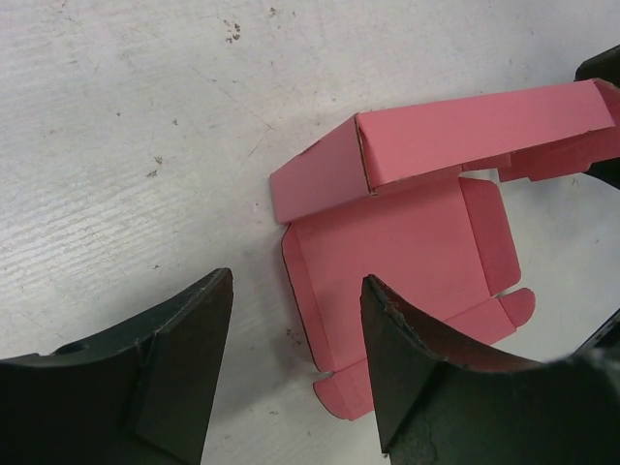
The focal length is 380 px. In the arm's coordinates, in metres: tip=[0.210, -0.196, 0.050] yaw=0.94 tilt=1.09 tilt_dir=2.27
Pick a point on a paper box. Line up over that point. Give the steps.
Paper box: pixel (403, 210)
Going straight down, the gripper lands at: (267, 282)
Gap right in the picture ~ 0.079 m
Gap up in the picture ~ 0.041 m
Picture right, in the arm's axes = (cos(yaw), sin(yaw)) = (cos(0.94), sin(0.94)) = (0.590, 0.808)
Picture up, in the arm's axes = (-sin(yaw), cos(yaw)) = (-0.808, 0.590)
Move = gap right * picture right + gap up * picture up = 0.079 * (0.590, 0.808) + 0.041 * (-0.808, 0.590) = (0.013, 0.088) m
Goal = tip + move = (0.210, -0.196) + (0.013, 0.088) = (0.223, -0.108) m
Length of the move = sqrt(0.013**2 + 0.088**2) = 0.089 m
Lined up already (within 0.02 m)? 0.089 >= 0.02, so no
